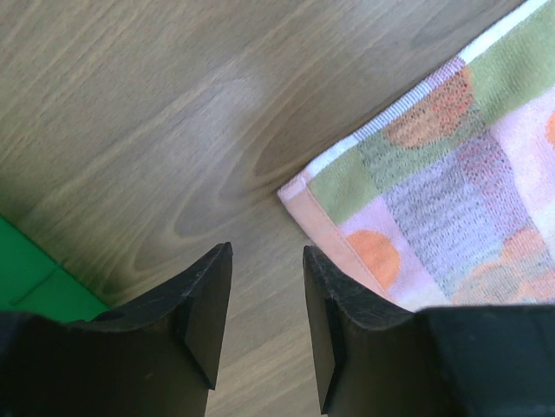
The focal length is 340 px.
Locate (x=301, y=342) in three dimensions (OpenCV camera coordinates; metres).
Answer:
(0.014, 0.082, 0.216)

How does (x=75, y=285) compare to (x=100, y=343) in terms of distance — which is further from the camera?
(x=75, y=285)

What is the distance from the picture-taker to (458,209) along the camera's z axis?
0.596ft

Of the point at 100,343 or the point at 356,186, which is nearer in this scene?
the point at 100,343

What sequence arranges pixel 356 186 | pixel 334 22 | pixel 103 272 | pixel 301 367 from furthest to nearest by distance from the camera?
pixel 301 367 > pixel 103 272 > pixel 356 186 > pixel 334 22

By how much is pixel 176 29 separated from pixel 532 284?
9.33 inches

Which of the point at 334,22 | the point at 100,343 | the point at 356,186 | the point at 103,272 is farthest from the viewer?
the point at 103,272

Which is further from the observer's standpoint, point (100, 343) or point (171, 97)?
point (171, 97)

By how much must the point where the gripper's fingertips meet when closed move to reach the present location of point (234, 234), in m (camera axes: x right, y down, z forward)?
(-0.020, -0.004, 0.041)

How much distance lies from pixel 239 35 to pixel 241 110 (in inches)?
1.32

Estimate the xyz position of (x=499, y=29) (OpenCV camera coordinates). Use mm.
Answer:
(99, -82, 151)

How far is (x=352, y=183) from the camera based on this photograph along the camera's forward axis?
0.585 ft

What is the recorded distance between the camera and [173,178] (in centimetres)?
17.9

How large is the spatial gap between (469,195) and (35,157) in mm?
230

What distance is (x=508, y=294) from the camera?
0.657 ft

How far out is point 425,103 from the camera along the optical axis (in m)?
0.163

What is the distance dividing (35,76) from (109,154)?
0.158 feet

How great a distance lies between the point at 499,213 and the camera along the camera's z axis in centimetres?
18.2

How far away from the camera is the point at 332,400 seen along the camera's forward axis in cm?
7.9

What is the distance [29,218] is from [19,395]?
193mm

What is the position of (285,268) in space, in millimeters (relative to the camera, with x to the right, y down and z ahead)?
(3, 32, 197)

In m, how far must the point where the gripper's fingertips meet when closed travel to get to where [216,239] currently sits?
0.052

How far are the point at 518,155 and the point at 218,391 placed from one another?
0.231m

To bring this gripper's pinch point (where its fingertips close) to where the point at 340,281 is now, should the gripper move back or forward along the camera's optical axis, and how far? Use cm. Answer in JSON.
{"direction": "back", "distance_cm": 5.0}

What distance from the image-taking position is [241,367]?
22.4 cm

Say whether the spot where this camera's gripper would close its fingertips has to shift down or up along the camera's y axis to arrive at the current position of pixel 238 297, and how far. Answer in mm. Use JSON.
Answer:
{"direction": "down", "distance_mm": 34}

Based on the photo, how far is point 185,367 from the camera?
0.078 meters
